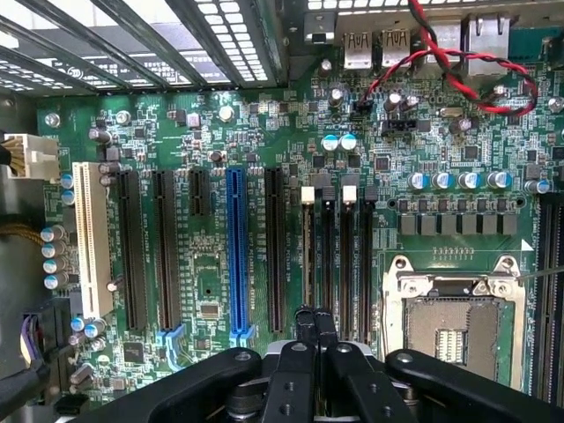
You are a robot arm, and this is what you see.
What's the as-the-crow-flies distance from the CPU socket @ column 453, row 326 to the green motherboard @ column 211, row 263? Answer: ~13.7 cm
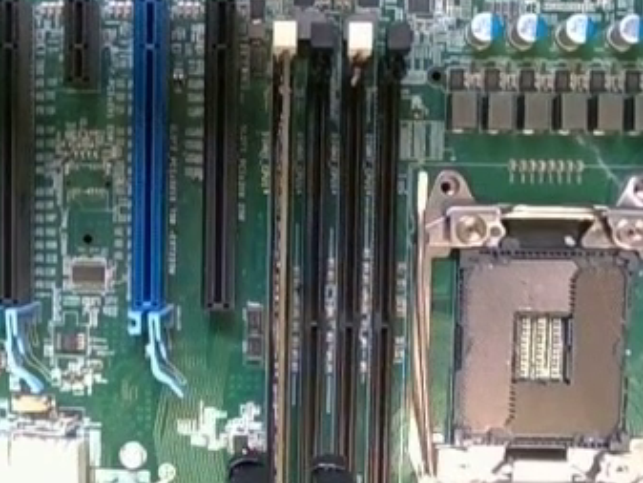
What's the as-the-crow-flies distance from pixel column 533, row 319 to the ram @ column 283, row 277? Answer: ~7.4 cm
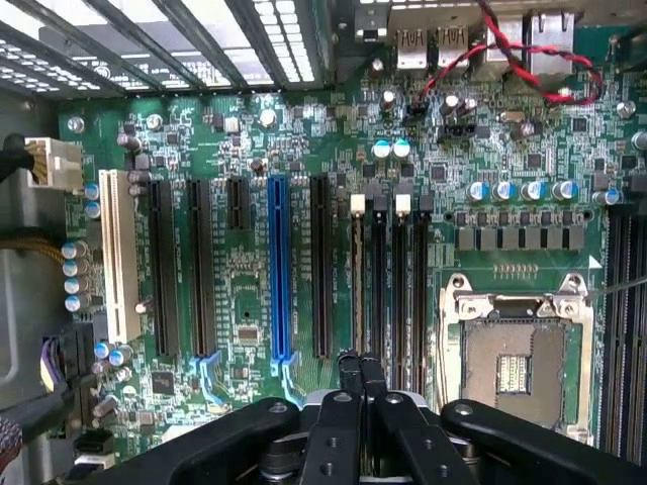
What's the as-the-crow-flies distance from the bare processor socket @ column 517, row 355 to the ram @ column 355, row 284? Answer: ~8.8 cm
